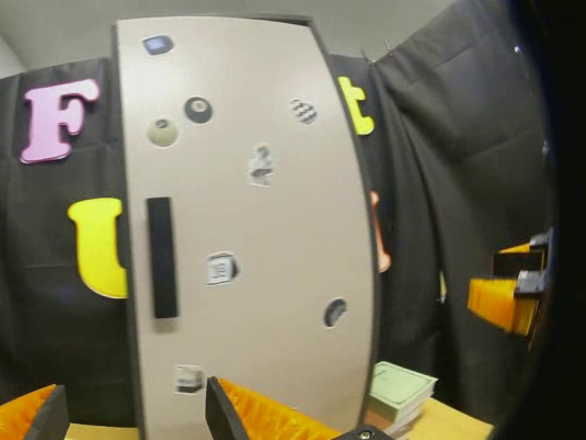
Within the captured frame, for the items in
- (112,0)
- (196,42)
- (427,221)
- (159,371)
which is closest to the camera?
(159,371)

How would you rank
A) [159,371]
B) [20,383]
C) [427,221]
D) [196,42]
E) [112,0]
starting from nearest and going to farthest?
[159,371] → [196,42] → [20,383] → [427,221] → [112,0]

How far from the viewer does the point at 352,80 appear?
129.0cm

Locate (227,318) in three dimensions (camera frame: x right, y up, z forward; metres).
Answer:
(-0.082, -0.152, 0.456)

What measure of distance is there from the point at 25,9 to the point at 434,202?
3.260 m

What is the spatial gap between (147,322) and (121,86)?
407mm

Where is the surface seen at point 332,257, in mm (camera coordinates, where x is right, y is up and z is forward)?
(62, -61, 521)

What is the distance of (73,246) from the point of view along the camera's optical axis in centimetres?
83.4

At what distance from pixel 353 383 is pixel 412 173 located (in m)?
0.837

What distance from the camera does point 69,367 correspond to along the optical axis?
2.457ft

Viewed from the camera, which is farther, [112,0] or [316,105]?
[112,0]

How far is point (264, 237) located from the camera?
0.490m

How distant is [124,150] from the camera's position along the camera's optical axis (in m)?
0.442

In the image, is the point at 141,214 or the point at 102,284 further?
the point at 102,284

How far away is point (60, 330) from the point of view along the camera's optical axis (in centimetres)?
76.5

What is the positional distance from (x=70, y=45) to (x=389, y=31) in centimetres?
311.2

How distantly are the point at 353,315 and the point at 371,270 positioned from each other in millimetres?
81

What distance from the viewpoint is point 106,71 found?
104.7cm

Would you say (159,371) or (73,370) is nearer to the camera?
(159,371)

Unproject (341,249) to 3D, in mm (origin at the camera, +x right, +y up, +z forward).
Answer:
(76, -49, 528)

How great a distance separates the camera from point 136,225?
0.431 metres

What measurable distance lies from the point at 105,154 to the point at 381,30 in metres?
3.076

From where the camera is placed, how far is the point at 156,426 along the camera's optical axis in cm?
39.9
